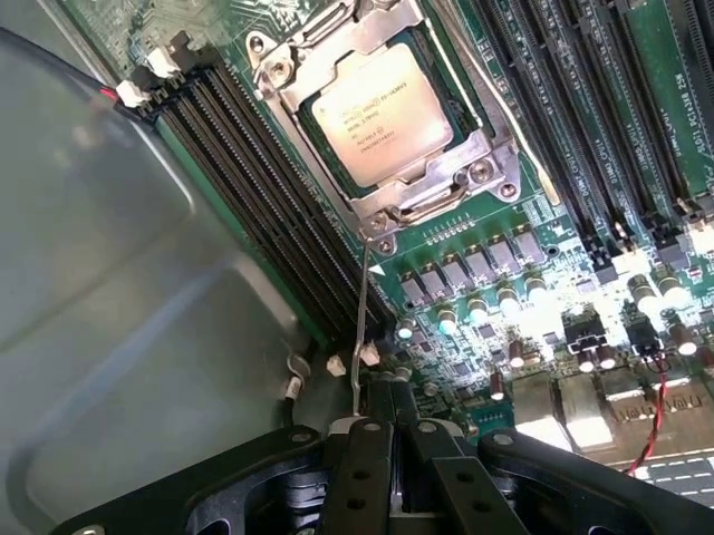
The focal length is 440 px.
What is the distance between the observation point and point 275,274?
0.724 ft

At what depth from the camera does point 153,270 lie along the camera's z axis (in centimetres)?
17.0

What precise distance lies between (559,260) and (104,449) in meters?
0.177

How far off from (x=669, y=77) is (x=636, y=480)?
0.416 ft

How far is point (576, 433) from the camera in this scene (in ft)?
0.616

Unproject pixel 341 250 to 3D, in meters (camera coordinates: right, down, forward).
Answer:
(-0.007, -0.010, 0.199)

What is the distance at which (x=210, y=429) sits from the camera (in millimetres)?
167

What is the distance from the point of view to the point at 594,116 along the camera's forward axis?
5.84 inches

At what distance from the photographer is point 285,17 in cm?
15.9

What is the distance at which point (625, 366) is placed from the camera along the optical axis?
0.639 feet

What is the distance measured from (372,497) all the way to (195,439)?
105 mm

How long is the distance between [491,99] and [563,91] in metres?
0.024

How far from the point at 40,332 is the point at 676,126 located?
0.699ft

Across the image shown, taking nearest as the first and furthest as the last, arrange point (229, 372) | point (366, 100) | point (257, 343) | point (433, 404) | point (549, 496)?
point (549, 496), point (366, 100), point (229, 372), point (257, 343), point (433, 404)

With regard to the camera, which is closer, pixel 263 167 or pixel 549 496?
pixel 549 496

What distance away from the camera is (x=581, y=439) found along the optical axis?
188mm

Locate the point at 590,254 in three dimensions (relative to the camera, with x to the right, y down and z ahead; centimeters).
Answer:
(8.7, -0.7, 16.2)

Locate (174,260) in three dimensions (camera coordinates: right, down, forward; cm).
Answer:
(-7.5, -0.5, 18.1)

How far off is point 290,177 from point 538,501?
0.478ft

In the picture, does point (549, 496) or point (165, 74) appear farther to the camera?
point (165, 74)

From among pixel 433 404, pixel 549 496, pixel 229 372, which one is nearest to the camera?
pixel 549 496

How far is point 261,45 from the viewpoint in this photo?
0.166 metres
